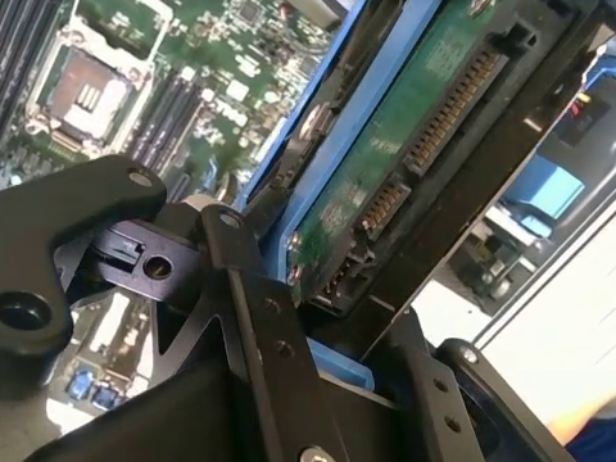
Of the two, pixel (427,419) and the disk seen at (412,131), the one nearest the camera is pixel (427,419).
Pixel (119,388) has a depth from the camera of 38.0cm.
The image puts pixel (507,159) at a depth of 10.4cm.
